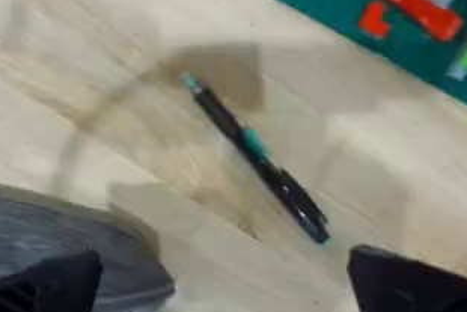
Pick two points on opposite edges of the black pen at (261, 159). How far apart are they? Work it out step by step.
Actual size: about 13.6 cm
Edges: (189, 74), (327, 237)
Apparent size = sqrt((327 - 189)^2 + (237 - 74)^2) = 214 px
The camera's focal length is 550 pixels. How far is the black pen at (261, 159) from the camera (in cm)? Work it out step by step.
Depth = focal length * actual size / apparent size = 550 * 13.6 / 214 = 35.0 cm
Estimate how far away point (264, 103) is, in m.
0.34
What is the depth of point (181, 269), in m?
0.37
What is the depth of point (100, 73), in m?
0.33
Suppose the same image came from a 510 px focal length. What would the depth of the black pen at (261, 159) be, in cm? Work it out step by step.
Depth = focal length * actual size / apparent size = 510 * 13.6 / 214 = 32.4 cm
